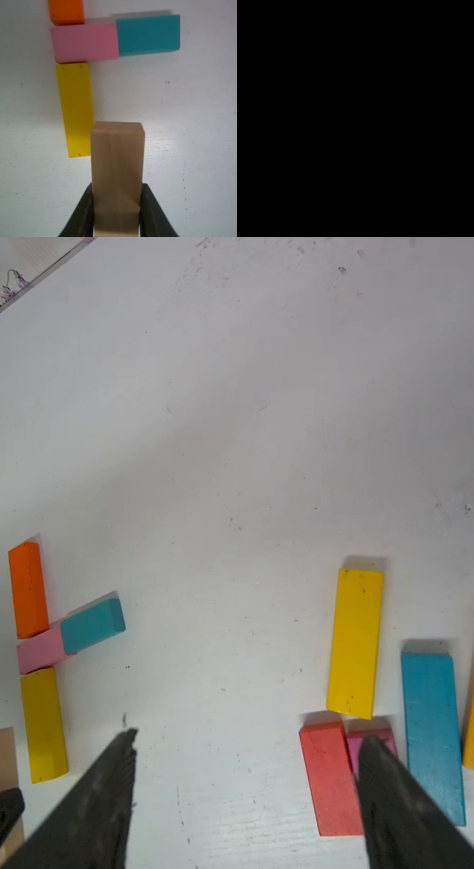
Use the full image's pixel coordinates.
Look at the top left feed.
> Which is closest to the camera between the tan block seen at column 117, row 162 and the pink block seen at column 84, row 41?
The tan block
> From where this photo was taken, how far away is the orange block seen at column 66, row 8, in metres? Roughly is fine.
0.12 metres
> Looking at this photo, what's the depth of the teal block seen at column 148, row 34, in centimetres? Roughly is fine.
13 centimetres
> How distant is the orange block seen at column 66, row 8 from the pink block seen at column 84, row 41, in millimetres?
29 millimetres
